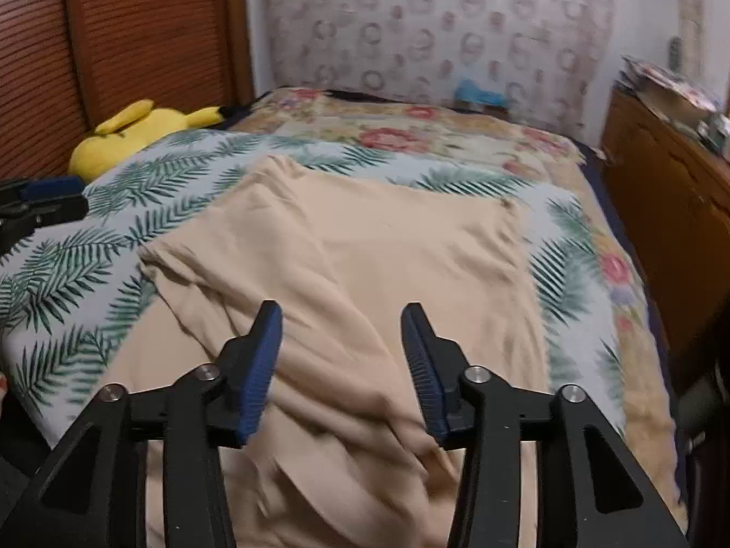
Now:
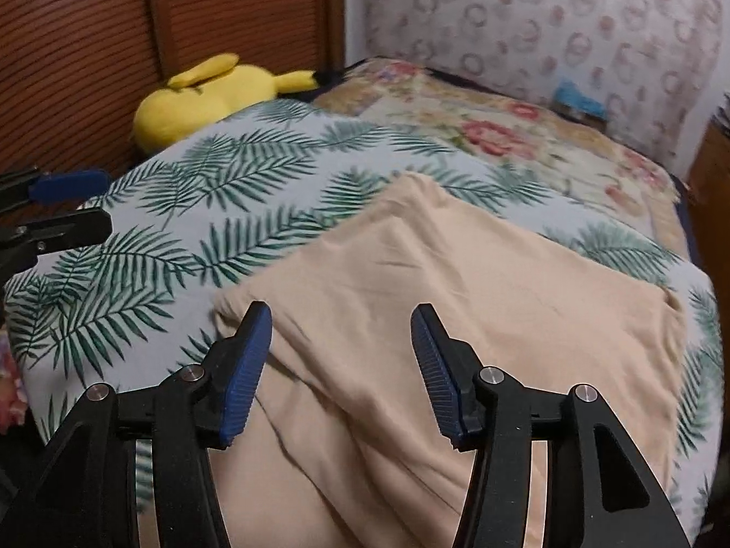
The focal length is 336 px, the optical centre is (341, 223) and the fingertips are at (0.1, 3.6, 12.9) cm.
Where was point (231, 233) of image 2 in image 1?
[150, 218]
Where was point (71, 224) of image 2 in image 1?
[59, 204]
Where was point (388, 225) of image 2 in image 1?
[253, 189]
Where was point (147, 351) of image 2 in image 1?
[95, 297]
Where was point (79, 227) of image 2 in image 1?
[65, 207]
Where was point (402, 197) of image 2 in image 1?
[261, 170]
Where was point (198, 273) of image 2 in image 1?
[128, 245]
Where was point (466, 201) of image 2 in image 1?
[320, 170]
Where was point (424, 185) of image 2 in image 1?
[281, 162]
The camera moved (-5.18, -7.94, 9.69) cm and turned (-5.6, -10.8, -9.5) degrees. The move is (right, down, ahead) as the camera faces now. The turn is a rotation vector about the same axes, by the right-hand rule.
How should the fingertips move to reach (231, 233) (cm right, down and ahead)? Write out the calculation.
Match in image 1: (150, 218)
Lens distortion: too large to triangulate
Depth by eye ≈ 27.4 cm
Right of the camera ≈ -9.3 cm
Down from the camera ≈ 0.8 cm
From the fingertips = (right, down, depth) - fingertips = (-9.3, 0.8, 27.4) - (0.1, 3.6, 12.9) = (-9.4, -2.8, 14.5) cm
Would closing now pinch that exact spot? no
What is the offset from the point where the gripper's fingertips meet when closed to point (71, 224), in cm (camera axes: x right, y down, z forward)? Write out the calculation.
Match in image 1: (59, 204)
Lens distortion: too large to triangulate
Depth by eye ≈ 12.5 cm
Right of the camera ≈ -13.2 cm
Down from the camera ≈ 0.0 cm
From the fingertips = (right, down, depth) - fingertips = (-13.2, 0.0, 12.5) - (0.1, 3.6, 12.9) = (-13.3, -3.6, -0.4) cm
Would closing now pinch that exact spot? no
